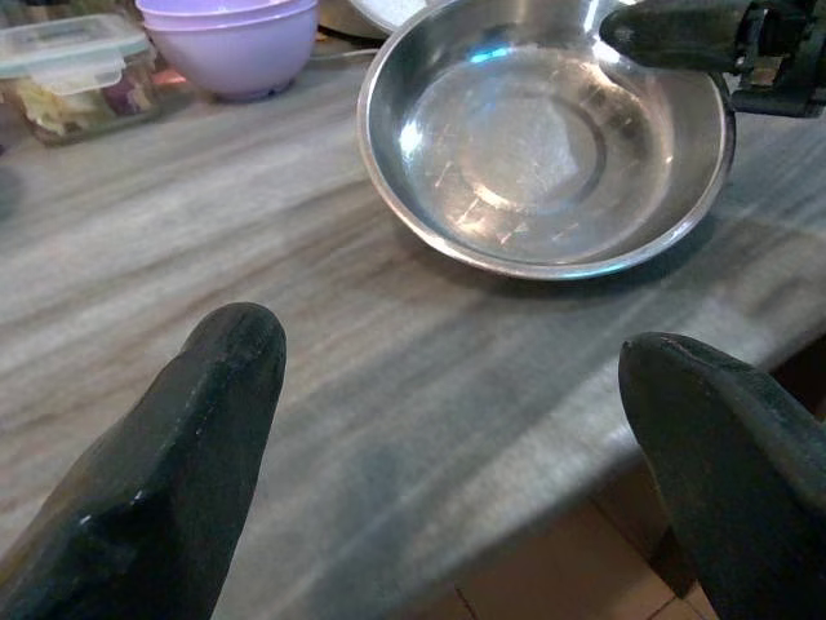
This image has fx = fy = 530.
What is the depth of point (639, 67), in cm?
24.1
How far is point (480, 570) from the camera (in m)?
0.133
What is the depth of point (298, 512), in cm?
14.1
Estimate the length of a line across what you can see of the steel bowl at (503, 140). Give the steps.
True span ≈ 15.1 cm
Edge pixels: (360, 140), (733, 140)
Apparent span = 733 − 360 = 373 px
